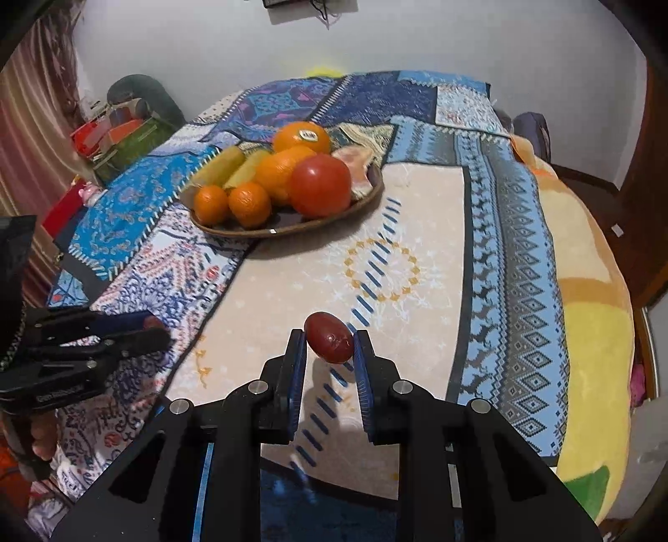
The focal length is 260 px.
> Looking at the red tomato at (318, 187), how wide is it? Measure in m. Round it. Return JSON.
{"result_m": 0.05}
